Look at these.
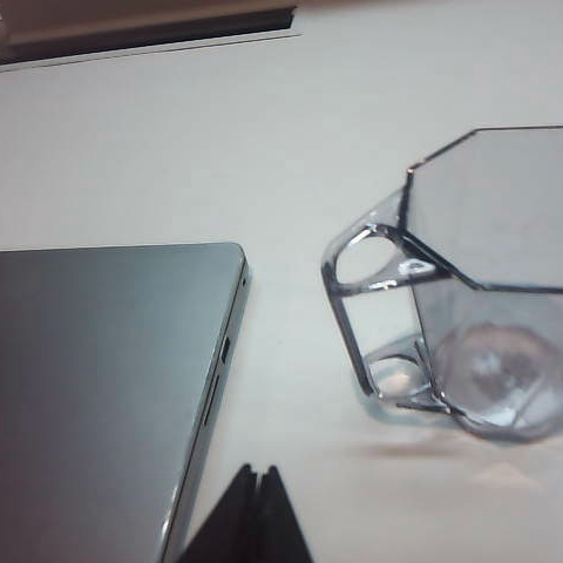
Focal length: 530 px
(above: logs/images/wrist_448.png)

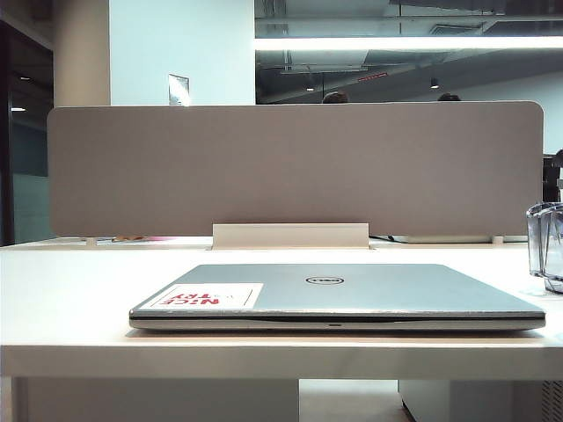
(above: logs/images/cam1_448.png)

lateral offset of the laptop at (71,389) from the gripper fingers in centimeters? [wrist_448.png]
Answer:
left by 10.7 cm
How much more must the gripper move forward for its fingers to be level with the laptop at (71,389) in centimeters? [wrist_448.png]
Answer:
roughly 12.5 cm
